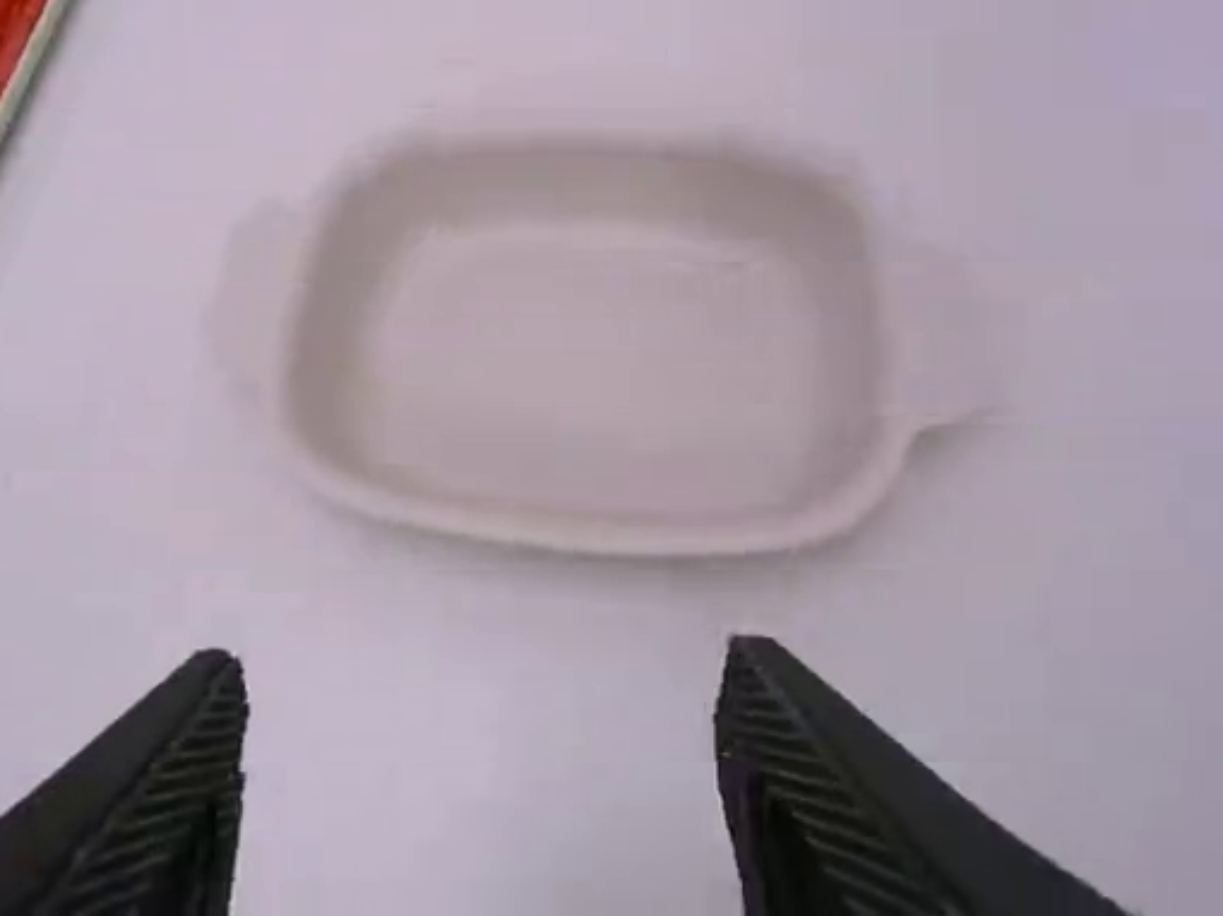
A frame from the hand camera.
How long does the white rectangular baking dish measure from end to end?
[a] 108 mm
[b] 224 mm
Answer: b
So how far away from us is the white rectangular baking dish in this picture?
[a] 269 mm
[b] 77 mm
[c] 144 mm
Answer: a
